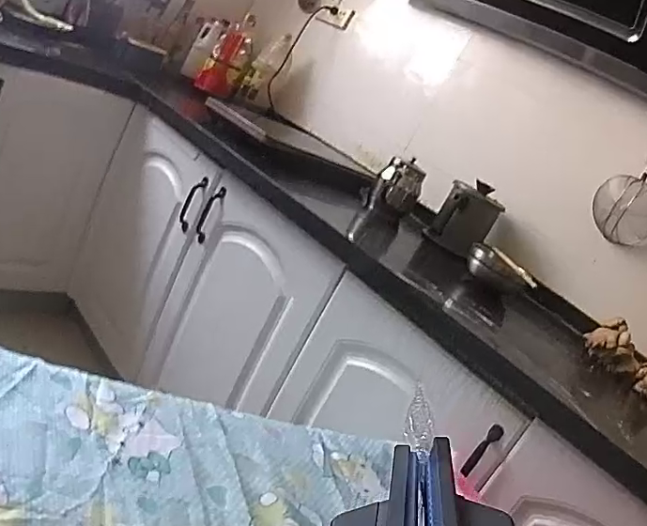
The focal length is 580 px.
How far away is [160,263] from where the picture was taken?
1.297 m

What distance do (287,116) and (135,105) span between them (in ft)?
1.889

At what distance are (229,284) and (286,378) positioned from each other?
0.234 m

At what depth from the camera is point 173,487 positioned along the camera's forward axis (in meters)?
0.487

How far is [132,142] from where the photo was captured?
1.414 m

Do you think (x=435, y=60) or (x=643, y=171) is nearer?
(x=643, y=171)

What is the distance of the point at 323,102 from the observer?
1.768 m

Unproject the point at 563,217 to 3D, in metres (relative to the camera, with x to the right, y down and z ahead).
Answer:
(0.556, -0.116, 1.271)

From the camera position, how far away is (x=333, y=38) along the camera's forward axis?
1.787m

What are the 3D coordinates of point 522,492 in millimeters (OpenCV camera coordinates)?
(273, 318, 727)

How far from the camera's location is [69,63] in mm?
1242

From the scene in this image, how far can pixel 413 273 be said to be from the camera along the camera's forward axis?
925 millimetres

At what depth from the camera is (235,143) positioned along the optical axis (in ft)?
3.902

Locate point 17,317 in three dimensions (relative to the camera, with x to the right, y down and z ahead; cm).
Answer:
(-85.1, 12.4, 143.7)

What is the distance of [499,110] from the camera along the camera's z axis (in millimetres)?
1405

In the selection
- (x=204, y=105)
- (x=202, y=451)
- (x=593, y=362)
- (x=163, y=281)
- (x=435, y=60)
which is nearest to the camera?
(x=202, y=451)

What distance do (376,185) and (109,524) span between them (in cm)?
102.8

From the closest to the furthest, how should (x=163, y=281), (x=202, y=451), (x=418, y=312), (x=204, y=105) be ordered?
(x=202, y=451)
(x=418, y=312)
(x=163, y=281)
(x=204, y=105)

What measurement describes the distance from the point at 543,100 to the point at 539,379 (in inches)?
33.99

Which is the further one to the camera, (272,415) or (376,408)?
(272,415)

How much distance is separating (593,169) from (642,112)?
0.613 feet

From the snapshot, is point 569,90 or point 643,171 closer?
point 643,171

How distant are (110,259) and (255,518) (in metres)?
1.092
